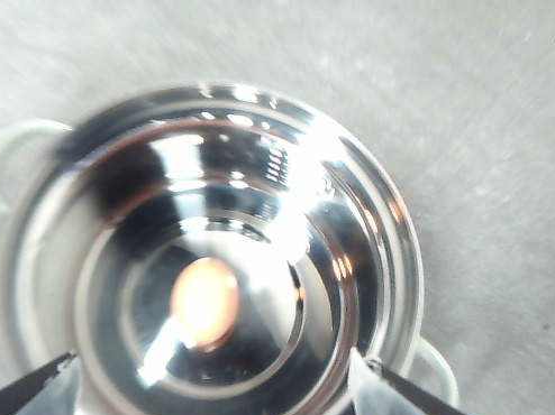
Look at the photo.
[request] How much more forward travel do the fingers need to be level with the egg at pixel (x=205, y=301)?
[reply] 209 mm.
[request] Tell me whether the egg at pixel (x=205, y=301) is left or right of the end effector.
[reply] Left.
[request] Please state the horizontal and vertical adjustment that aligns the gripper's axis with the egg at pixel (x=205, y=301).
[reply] Left 13 mm, then down 79 mm.
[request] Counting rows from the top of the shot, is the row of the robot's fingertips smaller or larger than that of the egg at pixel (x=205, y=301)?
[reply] Larger.
